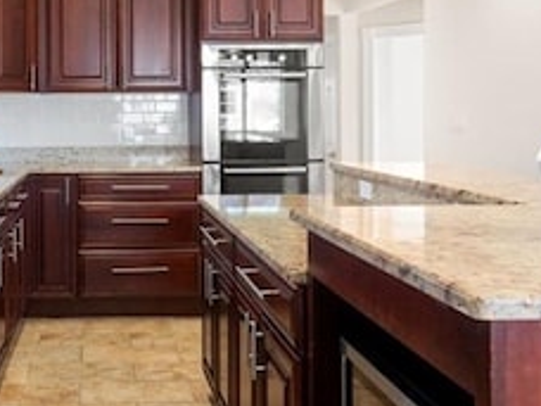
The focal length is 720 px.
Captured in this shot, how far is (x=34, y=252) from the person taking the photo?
4110 millimetres

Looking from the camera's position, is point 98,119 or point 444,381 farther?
point 98,119

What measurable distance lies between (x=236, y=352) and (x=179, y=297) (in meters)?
2.11

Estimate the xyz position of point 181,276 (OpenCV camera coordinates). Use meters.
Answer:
(-0.55, 0.44, 4.36)

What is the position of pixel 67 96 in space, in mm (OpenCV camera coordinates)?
(-1401, -735, 4763)

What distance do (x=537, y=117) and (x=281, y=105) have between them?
1436 mm

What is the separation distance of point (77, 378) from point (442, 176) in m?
1.83

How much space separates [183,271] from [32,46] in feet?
5.62

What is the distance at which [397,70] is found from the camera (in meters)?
7.01

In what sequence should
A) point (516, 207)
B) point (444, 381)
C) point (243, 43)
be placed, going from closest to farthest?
point (444, 381), point (516, 207), point (243, 43)

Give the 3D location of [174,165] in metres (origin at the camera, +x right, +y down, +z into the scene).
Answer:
(-0.62, -0.24, 4.53)

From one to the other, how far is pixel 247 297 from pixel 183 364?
1.57m

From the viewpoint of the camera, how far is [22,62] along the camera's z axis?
4302 mm

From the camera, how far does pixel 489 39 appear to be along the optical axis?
4.92m

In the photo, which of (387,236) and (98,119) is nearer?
(387,236)

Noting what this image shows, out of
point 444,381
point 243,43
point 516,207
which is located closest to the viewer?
point 444,381

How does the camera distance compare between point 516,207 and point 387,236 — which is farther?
point 516,207

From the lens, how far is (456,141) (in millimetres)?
5427

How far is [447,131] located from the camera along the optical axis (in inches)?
218

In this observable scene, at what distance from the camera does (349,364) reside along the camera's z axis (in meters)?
1.58

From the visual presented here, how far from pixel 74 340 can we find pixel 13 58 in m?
1.78

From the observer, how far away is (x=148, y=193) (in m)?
4.28

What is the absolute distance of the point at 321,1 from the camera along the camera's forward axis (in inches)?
178
